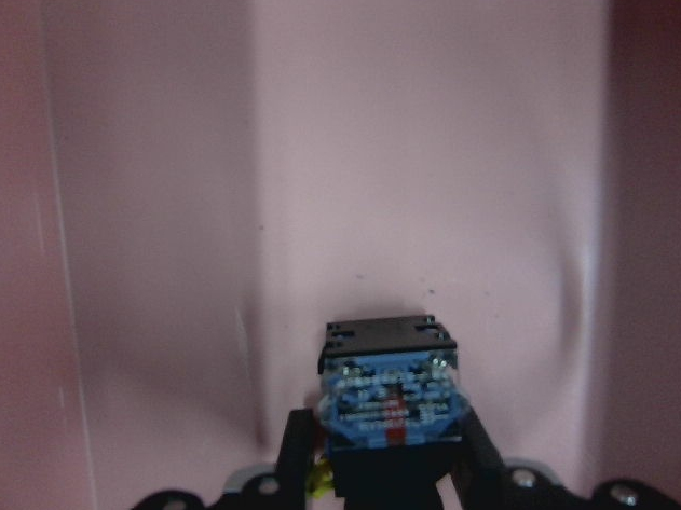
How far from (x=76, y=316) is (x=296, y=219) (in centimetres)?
7.1

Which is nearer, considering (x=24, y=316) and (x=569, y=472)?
(x=24, y=316)

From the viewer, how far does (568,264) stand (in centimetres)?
14.8

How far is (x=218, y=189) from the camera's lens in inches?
5.62

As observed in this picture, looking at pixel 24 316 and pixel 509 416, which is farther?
pixel 509 416

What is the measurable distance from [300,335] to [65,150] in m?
0.085

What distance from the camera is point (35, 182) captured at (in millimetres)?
136

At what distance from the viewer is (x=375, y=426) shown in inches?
4.78

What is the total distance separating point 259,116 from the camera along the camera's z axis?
0.140 meters

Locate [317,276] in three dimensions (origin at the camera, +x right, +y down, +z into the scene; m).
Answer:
(-0.007, 0.006, 0.148)

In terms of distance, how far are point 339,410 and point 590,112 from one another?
0.351 ft

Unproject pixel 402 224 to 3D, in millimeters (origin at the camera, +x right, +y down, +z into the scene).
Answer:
(18, -9, 146)

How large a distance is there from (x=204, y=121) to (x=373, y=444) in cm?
9.7

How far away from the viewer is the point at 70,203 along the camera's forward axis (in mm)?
142

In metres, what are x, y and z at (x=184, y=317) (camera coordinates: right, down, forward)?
(-0.046, 0.018, 0.148)

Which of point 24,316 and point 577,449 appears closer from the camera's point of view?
point 24,316

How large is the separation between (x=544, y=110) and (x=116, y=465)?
166 mm

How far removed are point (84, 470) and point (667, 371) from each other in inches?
7.16

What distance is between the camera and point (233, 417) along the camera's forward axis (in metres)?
0.153

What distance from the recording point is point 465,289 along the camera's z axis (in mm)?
149

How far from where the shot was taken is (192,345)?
0.489 ft
